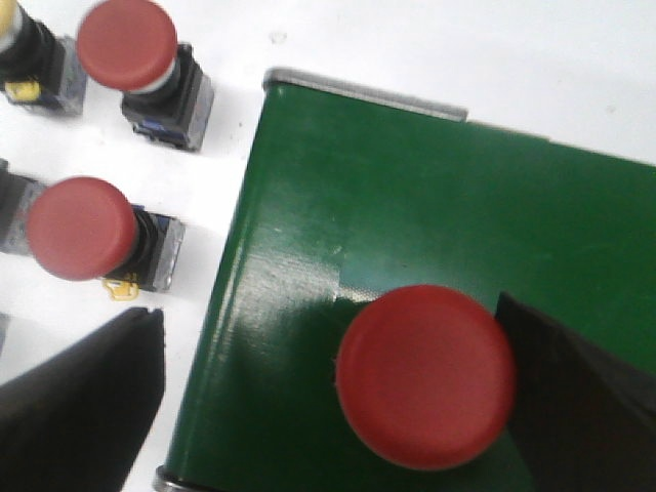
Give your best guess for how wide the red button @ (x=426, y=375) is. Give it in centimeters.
3.6 centimeters
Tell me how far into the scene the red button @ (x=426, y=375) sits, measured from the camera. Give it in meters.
0.100 meters
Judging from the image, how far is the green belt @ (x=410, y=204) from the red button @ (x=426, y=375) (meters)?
0.097 meters
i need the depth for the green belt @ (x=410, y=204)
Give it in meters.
0.189 meters
